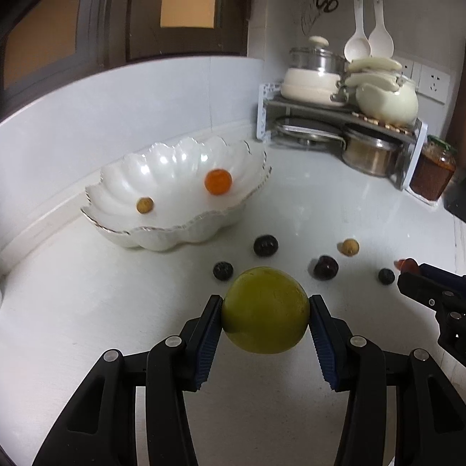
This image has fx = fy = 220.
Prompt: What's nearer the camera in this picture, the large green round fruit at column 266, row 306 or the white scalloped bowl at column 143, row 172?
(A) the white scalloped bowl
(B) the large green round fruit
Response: (B) the large green round fruit

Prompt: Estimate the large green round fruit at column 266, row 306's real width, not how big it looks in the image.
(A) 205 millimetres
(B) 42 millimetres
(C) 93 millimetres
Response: (B) 42 millimetres

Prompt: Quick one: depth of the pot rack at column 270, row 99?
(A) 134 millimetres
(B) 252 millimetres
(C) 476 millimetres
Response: (C) 476 millimetres

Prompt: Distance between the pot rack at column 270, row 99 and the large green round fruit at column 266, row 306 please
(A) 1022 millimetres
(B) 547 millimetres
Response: (B) 547 millimetres

